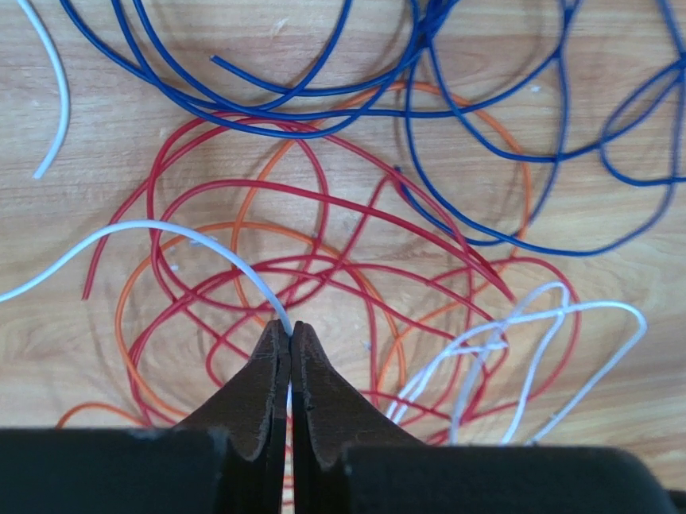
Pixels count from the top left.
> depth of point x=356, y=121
Somewhere near 0.158 m.
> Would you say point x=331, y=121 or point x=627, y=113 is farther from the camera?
Point x=627, y=113, by depth.
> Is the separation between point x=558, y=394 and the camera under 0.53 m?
Yep.
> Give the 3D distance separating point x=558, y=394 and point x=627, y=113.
Estimated: 0.133 m.
